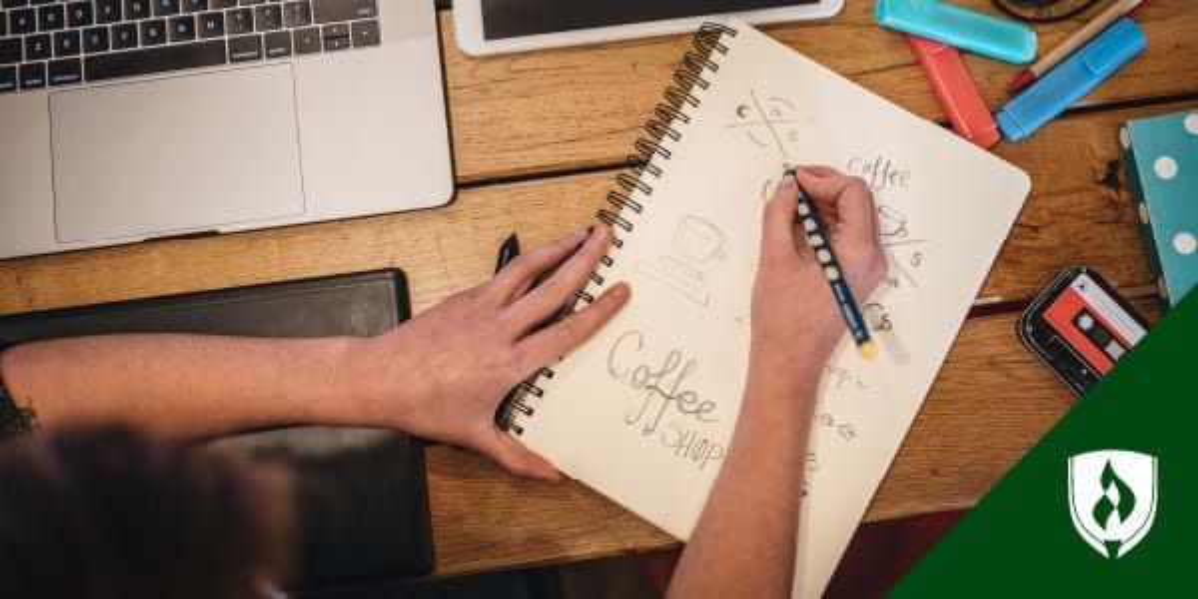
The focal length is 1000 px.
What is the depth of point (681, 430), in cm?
57.5
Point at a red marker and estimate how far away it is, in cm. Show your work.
Position in the image: (957, 92)
Edges: (919, 36), (991, 144)
Apparent span = sqrt((991 - 919)^2 + (144 - 36)^2) = 130 px
Physical span ≈ 7.8 cm
Depth = focal length * physical span / apparent span = 1000 * 7.8 / 130 = 60.0 cm
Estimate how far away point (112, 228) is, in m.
0.592
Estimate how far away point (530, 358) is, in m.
0.568
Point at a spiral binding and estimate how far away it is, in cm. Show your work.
Position in the image: (631, 186)
Edges: (508, 430), (719, 26)
Apparent span = sqrt((719 - 508)^2 + (430 - 26)^2) = 456 px
Physical span ≈ 27.5 cm
Depth = focal length * physical span / apparent span = 1000 * 27.5 / 456 = 60.3 cm
